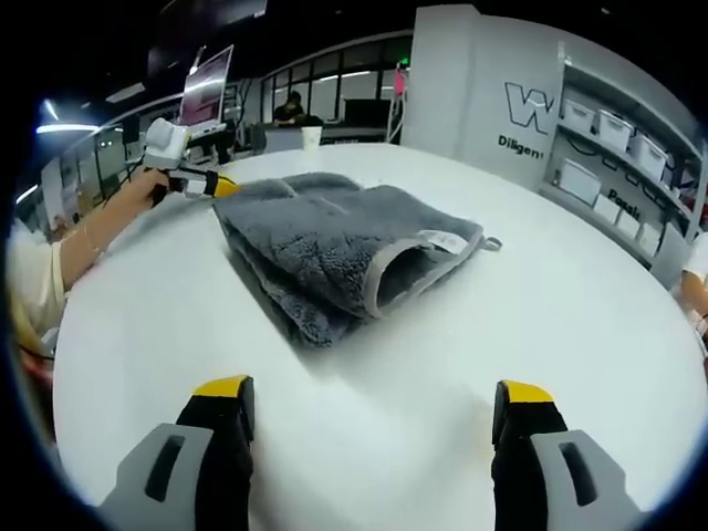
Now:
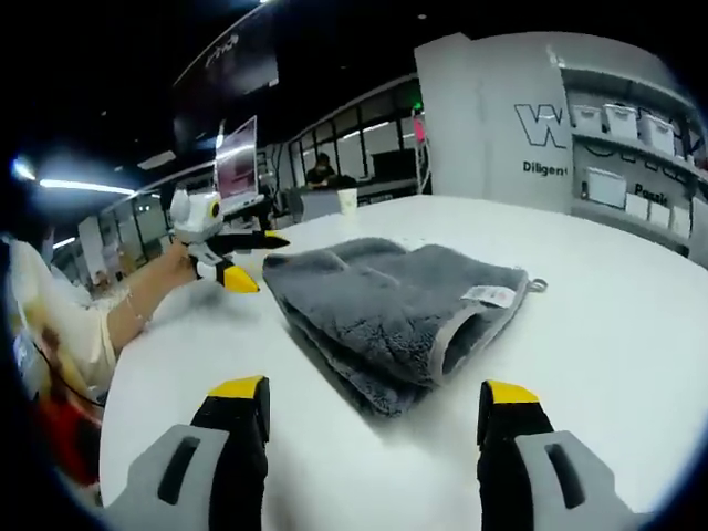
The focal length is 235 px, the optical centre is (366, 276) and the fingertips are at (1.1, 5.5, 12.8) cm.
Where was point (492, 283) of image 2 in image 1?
[444, 230]
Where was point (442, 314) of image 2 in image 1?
[383, 237]
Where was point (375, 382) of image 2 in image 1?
[305, 305]
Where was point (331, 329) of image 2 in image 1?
[266, 247]
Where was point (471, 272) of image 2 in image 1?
[425, 217]
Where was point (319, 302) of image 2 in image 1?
[259, 223]
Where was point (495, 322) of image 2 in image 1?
[441, 264]
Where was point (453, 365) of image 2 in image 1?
[391, 298]
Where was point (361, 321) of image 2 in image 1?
[297, 238]
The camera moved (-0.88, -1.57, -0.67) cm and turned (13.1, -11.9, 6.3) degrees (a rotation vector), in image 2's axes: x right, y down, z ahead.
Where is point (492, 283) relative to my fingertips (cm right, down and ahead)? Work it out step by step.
In image 1: (444, 230)
Lens distortion: too large to triangulate
Estimated depth ≈ 23.1 cm
Right of the camera ≈ 13.8 cm
Down from the camera ≈ 0.8 cm
From the fingertips = (right, down, depth) − fingertips = (13.8, 0.8, 23.1) − (1.1, 5.5, 12.8) = (12.7, -4.7, 10.3) cm
Would closing now pinch that exact spot? no
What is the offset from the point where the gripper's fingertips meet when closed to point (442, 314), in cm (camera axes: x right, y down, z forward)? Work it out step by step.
In image 1: (383, 237)
Lens distortion: small
With the camera's turn undone = (383, 237) rotated by (-13.1, 11.9, -6.3) degrees = (432, 286)
Parallax in y = 286 − 314 = -28 px
Pixels from centre = 286 − 276 = 10 px
Depth = (focal length × move down − pixels from centre × move ahead) ÷ parallax = (235 × (-1.57) − 10 × (-0.67)) ÷ (-28) = (-368.95 − (-6.7)) ÷ (-28) = -362.25 ÷ (-28) = 12.9 cm
Right of the camera ≈ 4.3 cm
Down from the camera ≈ 2.2 cm
From the fingertips = (right, down, depth) − fingertips = (4.3, 2.2, 12.9) − (1.1, 5.5, 12.8) = (3.2, -3.3, 0.1) cm
Would closing now pinch that exact spot? no
